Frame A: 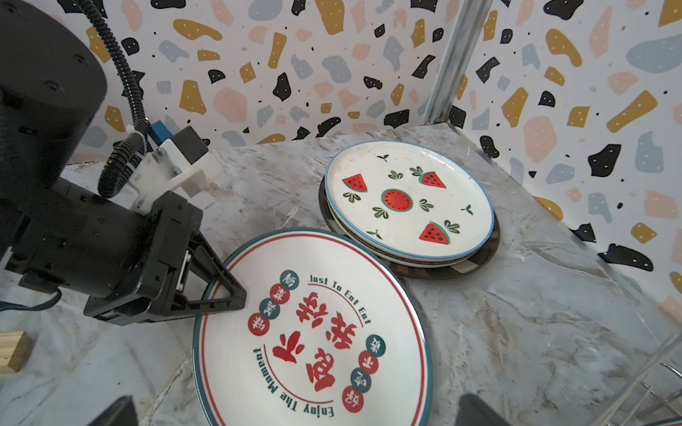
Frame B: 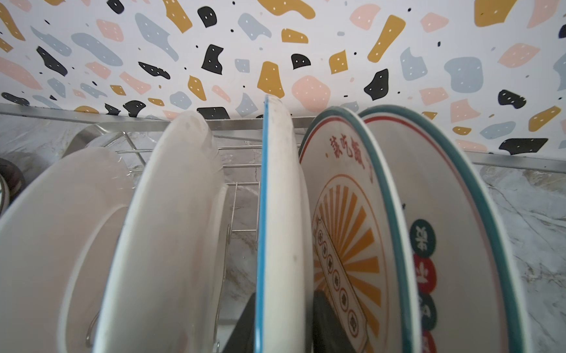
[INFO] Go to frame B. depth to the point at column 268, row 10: 25.1 cm
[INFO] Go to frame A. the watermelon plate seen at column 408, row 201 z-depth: 42.6 cm
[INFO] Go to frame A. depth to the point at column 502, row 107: 59.0 cm
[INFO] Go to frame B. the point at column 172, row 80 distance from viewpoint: 34.8 cm
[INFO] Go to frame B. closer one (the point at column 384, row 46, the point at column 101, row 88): the point at column 384, row 46
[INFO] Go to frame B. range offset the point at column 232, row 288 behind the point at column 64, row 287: 12.6 cm
